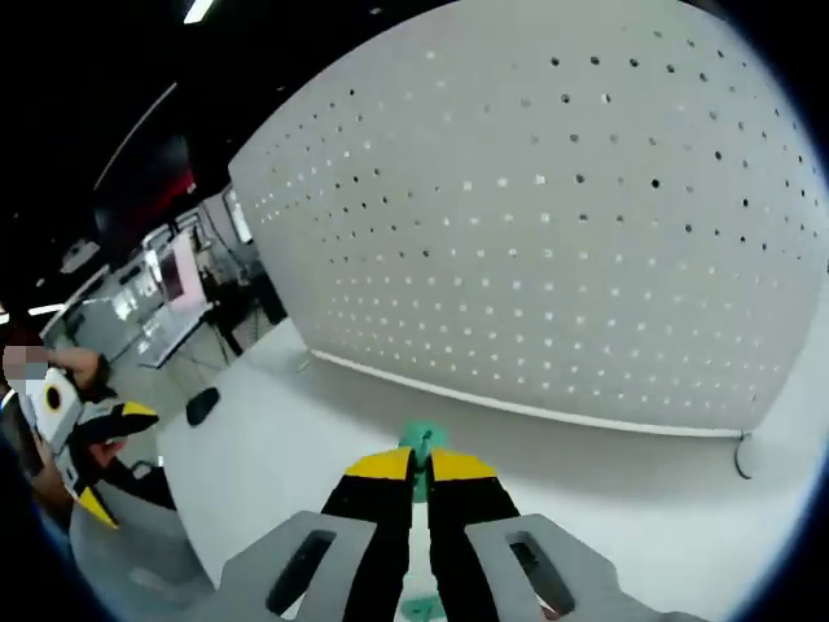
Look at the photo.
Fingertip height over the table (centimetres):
13.7
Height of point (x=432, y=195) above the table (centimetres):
22.9
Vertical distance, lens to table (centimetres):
25.0
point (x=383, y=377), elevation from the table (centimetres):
0.0
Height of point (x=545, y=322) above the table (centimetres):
12.2
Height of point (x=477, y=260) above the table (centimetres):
17.4
